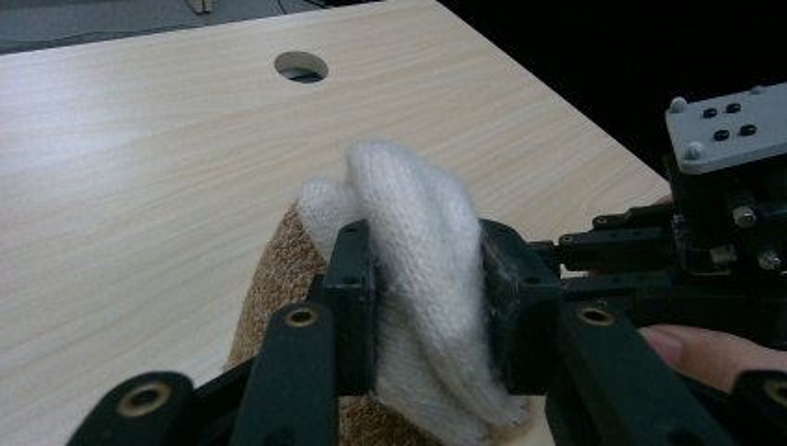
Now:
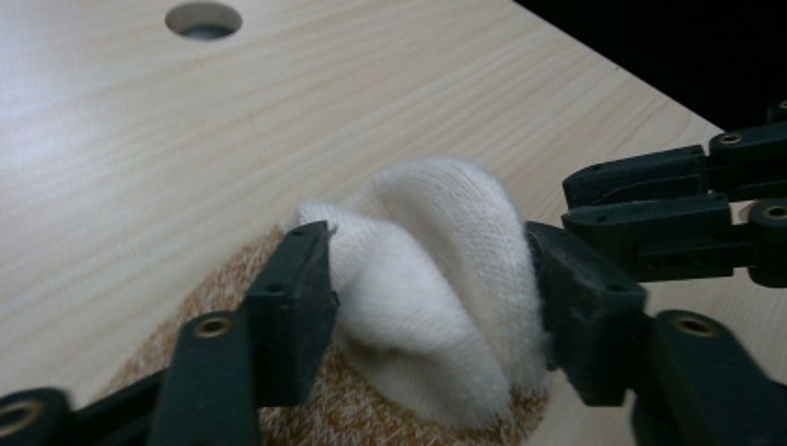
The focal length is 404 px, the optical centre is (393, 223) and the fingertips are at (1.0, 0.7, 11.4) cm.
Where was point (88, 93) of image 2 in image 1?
[226, 115]
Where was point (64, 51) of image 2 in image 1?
[207, 82]
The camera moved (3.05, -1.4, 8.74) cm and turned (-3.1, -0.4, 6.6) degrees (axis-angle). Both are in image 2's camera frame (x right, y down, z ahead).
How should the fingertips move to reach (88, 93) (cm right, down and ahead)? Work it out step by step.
Match in image 1: (226, 115)
Lens distortion: small
With the camera's turn undone = (226, 115) rotated by (3.1, 0.4, -6.6) degrees = (214, 112)
Shift in x = 214 - 88 = 126 px
Pixels from centre = 214 - 393 = -179 px
Depth = (focal length * move right - pixels from centre * move ahead) / shift = (404 * 3.05 - (-179) * 8.74) / 126 = (1232.2 - (-1564.46)) / 126 = 2796.66 / 126 = 22.2 cm
Right of the camera: about -17.0 cm
Down from the camera: about -7.2 cm
From the fingertips = (right, down, depth) - fingertips = (-17.0, -7.2, 22.2) - (1.0, 0.7, 11.4) = (-18.0, -7.9, 10.8) cm
Would the fingertips close on that exact spot? no
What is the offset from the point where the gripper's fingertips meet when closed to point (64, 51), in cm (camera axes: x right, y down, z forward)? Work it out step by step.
Match in image 1: (207, 82)
Lens distortion: small
With the camera's turn undone = (207, 82) rotated by (3.1, 0.4, -6.6) degrees = (190, 80)
Shift in x = 190 - 64 = 126 px
Pixels from centre = 190 - 393 = -203 px
Depth = (focal length * move right - pixels from centre * move ahead) / shift = (404 * 3.05 - (-203) * 8.74) / 126 = (1232.2 - (-1774.22)) / 126 = 3006.42 / 126 = 23.9 cm
Right of the camera: about -19.7 cm
Down from the camera: about -10.2 cm
From the fingertips = (right, down, depth) - fingertips = (-19.7, -10.2, 23.9) - (1.0, 0.7, 11.4) = (-20.7, -10.9, 12.5) cm
Would the fingertips close on that exact spot? no
